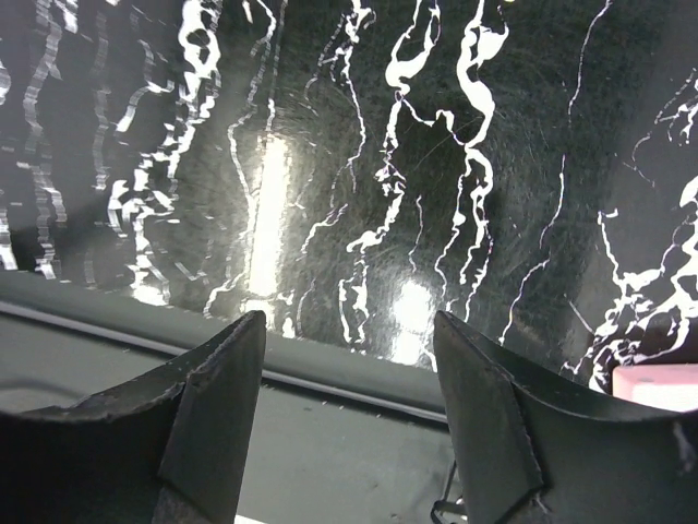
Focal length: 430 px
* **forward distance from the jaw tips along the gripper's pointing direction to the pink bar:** 1.3 cm
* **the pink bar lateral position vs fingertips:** right 16.7 cm
